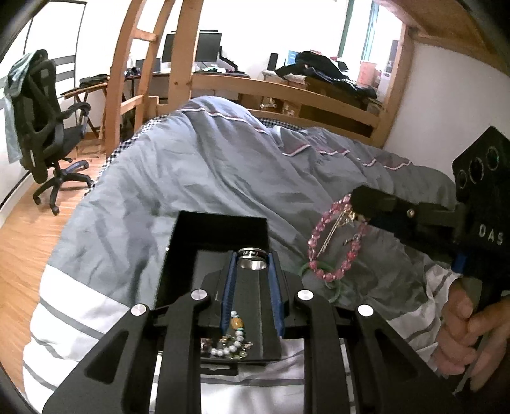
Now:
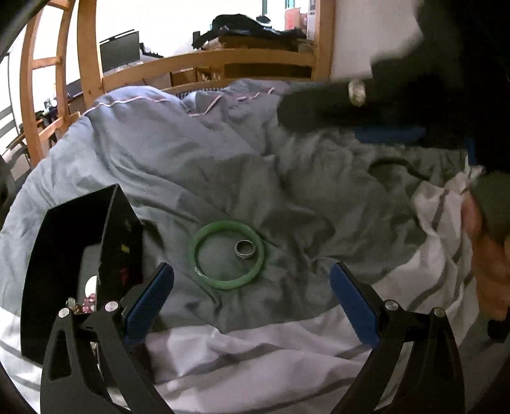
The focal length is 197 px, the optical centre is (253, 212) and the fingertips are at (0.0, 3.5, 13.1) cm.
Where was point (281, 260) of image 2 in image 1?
[349, 294]
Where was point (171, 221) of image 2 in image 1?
[285, 252]
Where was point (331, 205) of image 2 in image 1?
[380, 267]
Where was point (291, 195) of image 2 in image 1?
[359, 254]
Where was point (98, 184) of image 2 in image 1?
[216, 198]
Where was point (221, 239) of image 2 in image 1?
[316, 272]
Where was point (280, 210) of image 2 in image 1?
[353, 263]
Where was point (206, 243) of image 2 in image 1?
[306, 273]
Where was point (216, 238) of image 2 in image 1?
[313, 270]
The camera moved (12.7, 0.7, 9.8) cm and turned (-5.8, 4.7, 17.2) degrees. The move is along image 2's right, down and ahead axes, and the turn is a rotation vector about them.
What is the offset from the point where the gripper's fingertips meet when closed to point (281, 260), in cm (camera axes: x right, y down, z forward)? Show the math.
In image 1: (349, 294)
Lens distortion: too large to triangulate
Depth by eye ≈ 18.4 cm
Right of the camera ≈ 2.7 cm
Down from the camera ≈ 4.7 cm
Offset = (right, down, depth) - fingertips = (2.7, 4.7, 18.4) - (0.0, 3.5, 13.1) = (2.7, 1.2, 5.3) cm
Is that point where the fingertips would close? no
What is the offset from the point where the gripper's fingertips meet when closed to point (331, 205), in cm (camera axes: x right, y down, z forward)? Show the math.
In image 1: (380, 267)
Lens distortion: too large to triangulate
Depth by eye ≈ 20.8 cm
Right of the camera ≈ 8.8 cm
Down from the camera ≈ -0.7 cm
Offset = (right, down, depth) - fingertips = (8.8, -0.7, 20.8) - (0.0, 3.5, 13.1) = (8.8, -4.2, 7.7) cm
Is that point where the fingertips would close? no
